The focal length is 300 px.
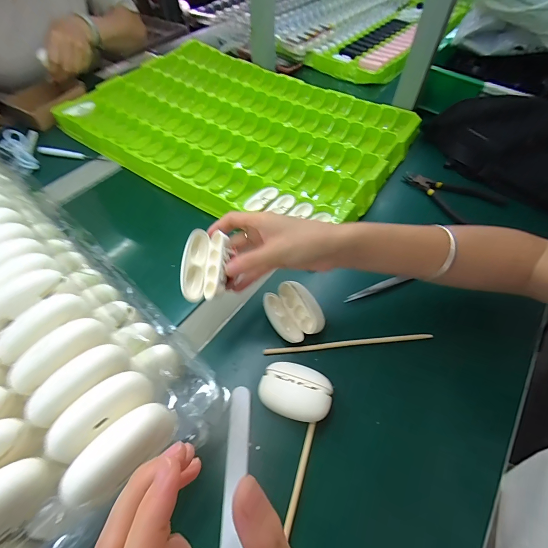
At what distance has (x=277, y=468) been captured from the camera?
10.77 inches

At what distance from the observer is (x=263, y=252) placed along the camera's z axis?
0.905 ft

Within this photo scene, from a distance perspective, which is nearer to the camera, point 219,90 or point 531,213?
point 531,213

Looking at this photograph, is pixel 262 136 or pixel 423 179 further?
pixel 262 136

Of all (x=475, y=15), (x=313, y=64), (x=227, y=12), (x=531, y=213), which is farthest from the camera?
(x=227, y=12)

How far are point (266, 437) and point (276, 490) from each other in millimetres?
43

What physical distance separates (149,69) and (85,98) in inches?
6.19

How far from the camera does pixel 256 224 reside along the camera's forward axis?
0.955 ft

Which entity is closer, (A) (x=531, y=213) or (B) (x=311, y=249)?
(B) (x=311, y=249)

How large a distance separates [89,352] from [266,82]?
0.70m

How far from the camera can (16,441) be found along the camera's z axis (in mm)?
201

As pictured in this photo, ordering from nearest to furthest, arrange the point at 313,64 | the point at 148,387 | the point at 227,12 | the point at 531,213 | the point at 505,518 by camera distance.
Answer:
the point at 148,387 → the point at 505,518 → the point at 531,213 → the point at 313,64 → the point at 227,12

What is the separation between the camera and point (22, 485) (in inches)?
7.27

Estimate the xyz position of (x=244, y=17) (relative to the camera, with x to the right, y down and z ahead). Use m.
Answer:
(-0.081, -0.705, 0.826)

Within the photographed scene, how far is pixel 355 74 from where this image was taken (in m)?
0.70

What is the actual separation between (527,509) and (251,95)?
0.73 metres

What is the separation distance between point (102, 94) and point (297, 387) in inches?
26.28

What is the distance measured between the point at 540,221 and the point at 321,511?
0.50 m

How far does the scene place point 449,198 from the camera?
48.5cm

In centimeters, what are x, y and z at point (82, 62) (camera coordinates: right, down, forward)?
(-36.5, -40.3, 57.2)

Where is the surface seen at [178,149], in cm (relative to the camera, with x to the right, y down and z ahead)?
(-16.6, -21.7, 52.3)

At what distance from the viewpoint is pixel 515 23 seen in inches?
20.89

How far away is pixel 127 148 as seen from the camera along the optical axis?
1.670 feet
